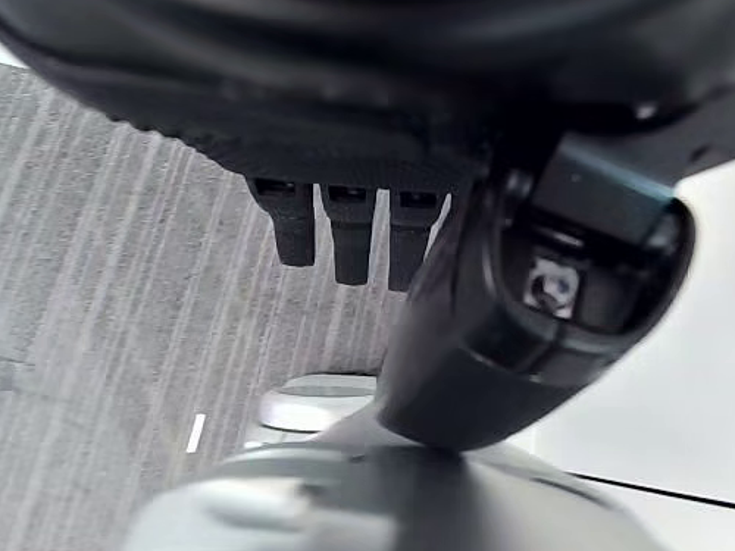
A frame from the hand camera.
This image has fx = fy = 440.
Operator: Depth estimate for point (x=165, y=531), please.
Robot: 0.058 m
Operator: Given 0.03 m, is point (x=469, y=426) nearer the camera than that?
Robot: No
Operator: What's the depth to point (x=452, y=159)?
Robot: 0.065 m
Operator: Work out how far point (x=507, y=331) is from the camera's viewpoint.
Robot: 0.052 m
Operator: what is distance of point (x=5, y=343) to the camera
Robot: 0.652 m
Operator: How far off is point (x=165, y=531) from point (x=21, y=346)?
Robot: 0.745 m
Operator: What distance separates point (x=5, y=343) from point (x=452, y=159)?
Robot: 0.782 m
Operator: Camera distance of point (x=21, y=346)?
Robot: 0.652 m
